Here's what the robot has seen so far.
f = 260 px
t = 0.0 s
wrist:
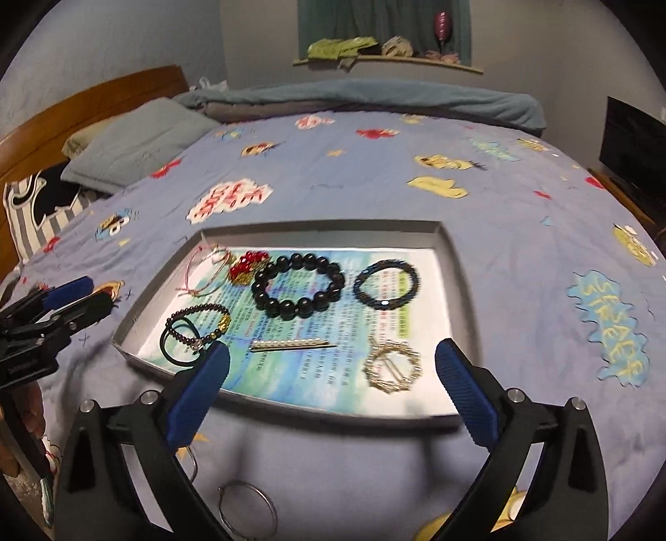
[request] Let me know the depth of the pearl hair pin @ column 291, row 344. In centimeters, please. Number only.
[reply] 19.4
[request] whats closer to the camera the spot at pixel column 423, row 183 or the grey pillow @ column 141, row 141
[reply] spot at pixel column 423, row 183
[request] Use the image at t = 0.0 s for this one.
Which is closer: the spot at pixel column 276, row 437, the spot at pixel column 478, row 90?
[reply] spot at pixel column 276, row 437
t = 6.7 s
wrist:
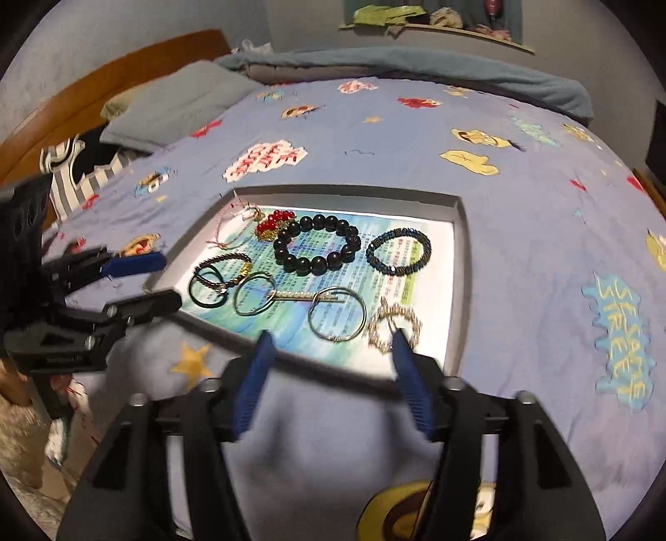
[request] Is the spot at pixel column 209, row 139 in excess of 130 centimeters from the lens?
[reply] no
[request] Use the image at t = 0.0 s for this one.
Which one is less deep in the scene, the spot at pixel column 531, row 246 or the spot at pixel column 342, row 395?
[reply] spot at pixel column 342, row 395
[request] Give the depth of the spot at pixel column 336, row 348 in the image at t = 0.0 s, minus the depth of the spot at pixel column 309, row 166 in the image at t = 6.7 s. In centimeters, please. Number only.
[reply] -20.1
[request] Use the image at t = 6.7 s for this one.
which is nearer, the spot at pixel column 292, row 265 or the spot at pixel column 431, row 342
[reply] spot at pixel column 431, row 342
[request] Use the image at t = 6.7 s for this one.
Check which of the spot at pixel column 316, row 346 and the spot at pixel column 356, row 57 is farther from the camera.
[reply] spot at pixel column 356, row 57
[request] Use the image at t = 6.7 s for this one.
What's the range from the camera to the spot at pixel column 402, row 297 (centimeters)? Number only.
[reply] 20.3
